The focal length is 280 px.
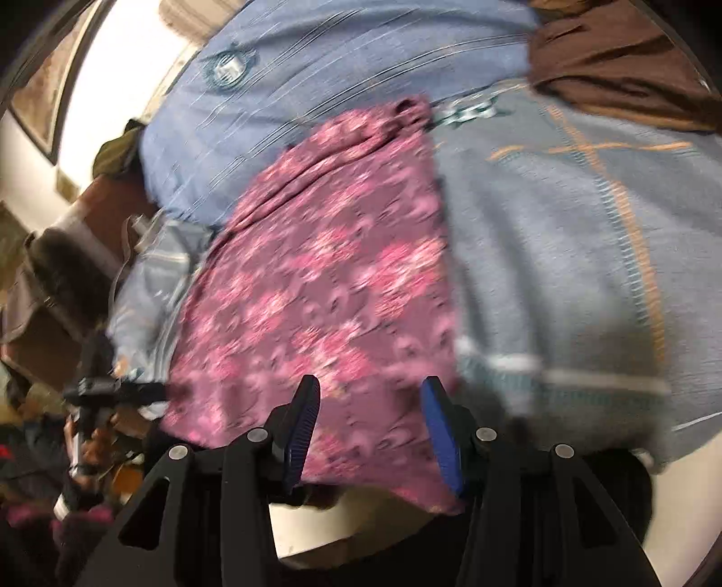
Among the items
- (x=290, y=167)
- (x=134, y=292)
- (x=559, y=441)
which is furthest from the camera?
(x=134, y=292)

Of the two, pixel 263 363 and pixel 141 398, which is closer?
pixel 263 363

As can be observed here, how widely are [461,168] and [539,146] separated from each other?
6.0cm

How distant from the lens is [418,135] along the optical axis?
23.6 cm

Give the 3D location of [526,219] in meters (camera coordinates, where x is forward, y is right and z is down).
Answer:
(0.126, 0.088, -0.048)

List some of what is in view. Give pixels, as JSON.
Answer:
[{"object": "sheet", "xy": [632, 217]}]

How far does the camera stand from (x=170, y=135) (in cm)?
50.1

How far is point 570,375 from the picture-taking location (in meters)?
0.088

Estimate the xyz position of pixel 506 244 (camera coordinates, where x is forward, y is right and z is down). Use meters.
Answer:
(0.129, 0.075, -0.033)

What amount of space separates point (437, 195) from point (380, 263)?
63 millimetres

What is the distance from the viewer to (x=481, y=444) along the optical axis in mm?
68

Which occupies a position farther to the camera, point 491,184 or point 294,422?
point 491,184

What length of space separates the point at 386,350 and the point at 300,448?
7.9cm

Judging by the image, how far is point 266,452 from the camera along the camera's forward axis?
70 millimetres

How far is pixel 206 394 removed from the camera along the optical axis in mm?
247

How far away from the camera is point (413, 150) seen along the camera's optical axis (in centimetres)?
22.6

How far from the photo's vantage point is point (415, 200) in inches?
7.35

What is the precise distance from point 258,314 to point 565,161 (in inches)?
10.60
